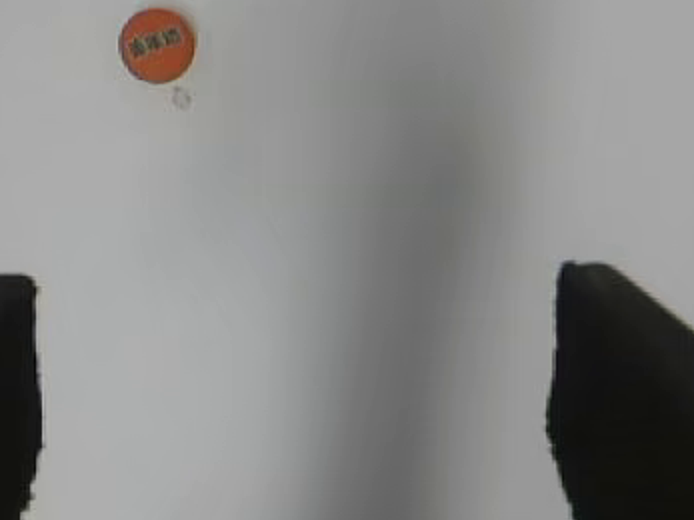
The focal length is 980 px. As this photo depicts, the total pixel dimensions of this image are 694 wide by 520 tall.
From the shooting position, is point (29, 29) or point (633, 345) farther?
point (29, 29)

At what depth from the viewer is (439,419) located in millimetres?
423

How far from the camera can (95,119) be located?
39.8 centimetres

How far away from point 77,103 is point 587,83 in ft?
0.711

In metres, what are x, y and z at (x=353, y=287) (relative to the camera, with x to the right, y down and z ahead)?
(0.002, 0.011, 0.415)

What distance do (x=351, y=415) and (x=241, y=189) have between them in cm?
10.4

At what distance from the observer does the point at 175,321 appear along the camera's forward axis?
1.335ft

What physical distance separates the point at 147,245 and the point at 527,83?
0.574ft

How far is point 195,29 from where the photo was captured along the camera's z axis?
40.1cm

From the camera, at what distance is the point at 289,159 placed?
0.409 metres

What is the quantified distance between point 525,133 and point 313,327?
122mm

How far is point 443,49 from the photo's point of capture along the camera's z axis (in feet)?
1.357

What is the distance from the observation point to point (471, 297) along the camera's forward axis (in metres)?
0.421

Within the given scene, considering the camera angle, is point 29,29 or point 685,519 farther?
point 29,29

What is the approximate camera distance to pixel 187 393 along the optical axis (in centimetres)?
40.9

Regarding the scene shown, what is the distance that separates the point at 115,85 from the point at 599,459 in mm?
327

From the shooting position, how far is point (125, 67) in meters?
0.398

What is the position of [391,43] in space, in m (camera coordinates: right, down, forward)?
(0.019, -0.092, 0.411)

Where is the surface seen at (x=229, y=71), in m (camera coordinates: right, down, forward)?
(-0.049, -0.079, 0.403)

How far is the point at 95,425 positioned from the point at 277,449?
7.4 cm

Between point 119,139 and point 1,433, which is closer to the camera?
point 1,433
